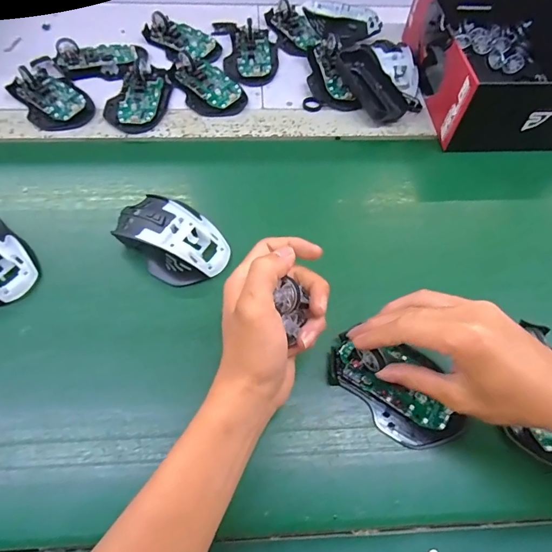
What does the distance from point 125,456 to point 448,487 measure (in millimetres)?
250

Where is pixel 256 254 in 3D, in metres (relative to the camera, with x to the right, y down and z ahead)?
(-0.015, -0.016, 0.299)

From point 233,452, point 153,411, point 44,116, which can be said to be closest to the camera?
point 233,452

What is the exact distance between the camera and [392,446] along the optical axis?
31.2 cm

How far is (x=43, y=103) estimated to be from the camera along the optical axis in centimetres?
48.1

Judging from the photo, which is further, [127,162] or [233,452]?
[127,162]

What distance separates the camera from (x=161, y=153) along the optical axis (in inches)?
18.01

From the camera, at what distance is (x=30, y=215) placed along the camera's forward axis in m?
0.403

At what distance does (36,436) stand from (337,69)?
51.7cm

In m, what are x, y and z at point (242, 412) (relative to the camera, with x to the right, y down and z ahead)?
(-0.021, 0.087, 0.252)

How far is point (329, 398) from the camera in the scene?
0.332m

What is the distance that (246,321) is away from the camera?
0.246 metres

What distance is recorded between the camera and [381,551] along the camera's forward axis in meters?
0.283

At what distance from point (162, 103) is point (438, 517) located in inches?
20.33

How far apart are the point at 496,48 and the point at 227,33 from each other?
38.5 cm

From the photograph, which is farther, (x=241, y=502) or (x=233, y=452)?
(x=241, y=502)

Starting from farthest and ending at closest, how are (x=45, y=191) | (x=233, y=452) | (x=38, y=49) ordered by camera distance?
1. (x=38, y=49)
2. (x=45, y=191)
3. (x=233, y=452)

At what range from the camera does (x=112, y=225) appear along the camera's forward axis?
1.316 ft

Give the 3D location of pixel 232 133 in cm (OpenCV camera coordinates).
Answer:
(-5.3, -17.4, 48.2)

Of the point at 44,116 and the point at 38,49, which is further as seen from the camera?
the point at 38,49

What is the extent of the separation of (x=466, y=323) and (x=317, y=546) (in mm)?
191

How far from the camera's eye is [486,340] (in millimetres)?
241

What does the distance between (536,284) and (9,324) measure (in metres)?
0.540
